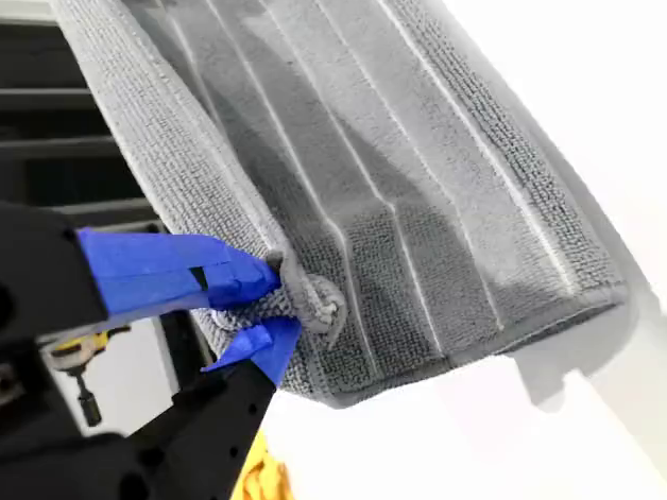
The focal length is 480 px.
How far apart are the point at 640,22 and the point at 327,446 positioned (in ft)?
0.963

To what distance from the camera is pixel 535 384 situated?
17.4 centimetres

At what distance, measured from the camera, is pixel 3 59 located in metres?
1.354

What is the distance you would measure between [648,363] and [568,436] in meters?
0.043

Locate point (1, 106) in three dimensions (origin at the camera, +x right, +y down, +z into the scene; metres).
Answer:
(-0.889, -0.384, 1.295)

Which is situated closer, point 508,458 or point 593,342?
point 593,342

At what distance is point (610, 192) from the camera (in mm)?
140

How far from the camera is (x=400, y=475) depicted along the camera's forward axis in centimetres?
25.9

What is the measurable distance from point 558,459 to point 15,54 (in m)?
1.670

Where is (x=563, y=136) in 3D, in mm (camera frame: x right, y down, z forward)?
(71, -35, 149)

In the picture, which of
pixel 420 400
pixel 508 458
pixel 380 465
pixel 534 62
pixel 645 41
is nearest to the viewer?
pixel 645 41

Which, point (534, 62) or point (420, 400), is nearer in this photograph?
point (534, 62)

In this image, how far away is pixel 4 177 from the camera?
1175 millimetres

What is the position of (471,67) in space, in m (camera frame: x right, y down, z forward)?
(0.049, -0.065, 0.171)

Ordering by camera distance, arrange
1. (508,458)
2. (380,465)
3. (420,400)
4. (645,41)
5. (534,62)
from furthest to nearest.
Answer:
1. (380,465)
2. (420,400)
3. (508,458)
4. (534,62)
5. (645,41)

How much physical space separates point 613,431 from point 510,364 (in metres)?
0.039

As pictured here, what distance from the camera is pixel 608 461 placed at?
159 mm

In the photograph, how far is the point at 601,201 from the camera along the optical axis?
144mm

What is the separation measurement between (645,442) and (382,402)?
133mm

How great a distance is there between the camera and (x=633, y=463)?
0.497 ft

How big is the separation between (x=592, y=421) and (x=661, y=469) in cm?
2.3

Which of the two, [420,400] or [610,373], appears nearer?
[610,373]

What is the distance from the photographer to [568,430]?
168 mm
